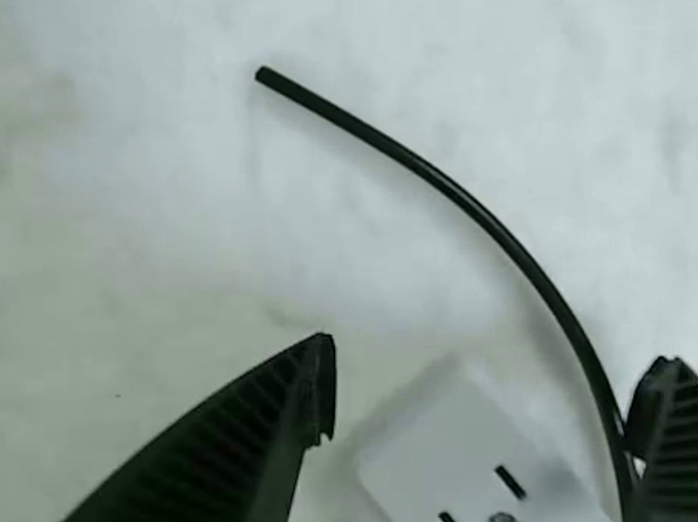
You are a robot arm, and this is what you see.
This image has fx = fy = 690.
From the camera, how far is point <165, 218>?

approximately 14.2 cm

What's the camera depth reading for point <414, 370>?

approximately 13.8 cm

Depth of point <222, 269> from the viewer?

approximately 14.2 cm

